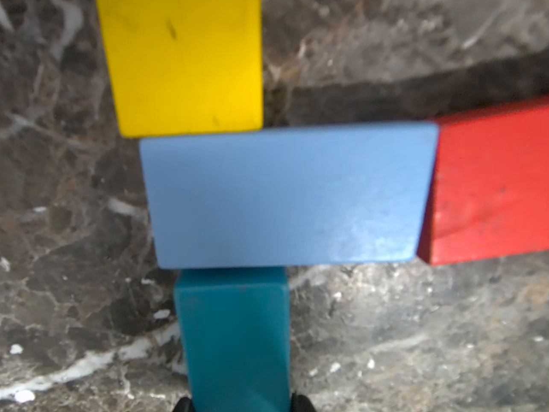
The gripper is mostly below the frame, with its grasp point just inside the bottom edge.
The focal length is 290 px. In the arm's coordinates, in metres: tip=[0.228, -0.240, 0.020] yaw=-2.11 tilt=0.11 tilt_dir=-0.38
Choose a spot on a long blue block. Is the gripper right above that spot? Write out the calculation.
Long blue block: pixel (235, 351)
Where the gripper would land: (239, 407)
Offset right in the picture ≈ -0.001 m
Offset up in the picture ≈ 0.029 m
Picture right, in the arm's axes = (cos(yaw), sin(yaw)) = (cos(-2.11), sin(-2.11)) = (-0.513, -0.858)
Picture up, in the arm's axes = (-sin(yaw), cos(yaw)) = (0.858, -0.513)
Move = offset right × picture right + offset up × picture up = -0.001 × (-0.513, -0.858) + 0.029 × (0.858, -0.513) = (0.025, -0.014) m
New position = tip + move = (0.228, -0.240) + (0.025, -0.014) = (0.253, -0.254) m
Length of the move = √(0.025² + (-0.014)²) = 0.029 m
Lined up (within 0.02 m)? 0.029 ≥ 0.02, so no
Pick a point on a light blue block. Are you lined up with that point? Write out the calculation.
Light blue block: pixel (283, 195)
Where the gripper would land: (239, 407)
Offset right in the picture ≈ 0.010 m
Offset up in the picture ≈ 0.068 m
Picture right, in the arm's axes = (cos(yaw), sin(yaw)) = (cos(-2.11), sin(-2.11)) = (-0.513, -0.858)
Picture up, in the arm's axes = (-sin(yaw), cos(yaw)) = (0.858, -0.513)
Move = offset right × picture right + offset up × picture up = 0.010 × (-0.513, -0.858) + 0.068 × (0.858, -0.513) = (0.053, -0.043) m
New position = tip + move = (0.228, -0.240) + (0.053, -0.043) = (0.281, -0.283) m
Length of the move = √(0.053² + (-0.043)²) = 0.068 m
Lined up (within 0.02 m)? 0.068 ≥ 0.02, so no
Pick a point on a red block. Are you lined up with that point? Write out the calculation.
Red block: pixel (546, 182)
Where the gripper would land: (239, 407)
Offset right in the picture ≈ 0.062 m
Offset up in the picture ≈ 0.071 m
Picture right, in the arm's axes = (cos(yaw), sin(yaw)) = (cos(-2.11), sin(-2.11)) = (-0.513, -0.858)
Picture up, in the arm's axes = (-sin(yaw), cos(yaw)) = (0.858, -0.513)
Move = offset right × picture right + offset up × picture up = 0.062 × (-0.513, -0.858) + 0.071 × (0.858, -0.513) = (0.029, -0.090) m
New position = tip + move = (0.228, -0.240) + (0.029, -0.090) = (0.257, -0.330) m
Length of the move = √(0.029² + (-0.090)²) = 0.095 m
Lined up (within 0.02 m)? 0.095 ≥ 0.02, so no
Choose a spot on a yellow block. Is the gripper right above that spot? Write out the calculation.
Yellow block: pixel (187, 62)
Where the gripper would land: (239, 407)
Offset right in the picture ≈ -0.009 m
Offset up in the picture ≈ 0.091 m
Picture right, in the arm's axes = (cos(yaw), sin(yaw)) = (cos(-2.11), sin(-2.11)) = (-0.513, -0.858)
Picture up, in the arm's axes = (-sin(yaw), cos(yaw)) = (0.858, -0.513)
Move = offset right × picture right + offset up × picture up = -0.009 × (-0.513, -0.858) + 0.091 × (0.858, -0.513) = (0.083, -0.039) m
New position = tip + move = (0.228, -0.240) + (0.083, -0.039) = (0.311, -0.279) m
Length of the move = √(0.083² + (-0.039)²) = 0.092 m
Lined up (within 0.02 m)? 0.092 ≥ 0.02, so no
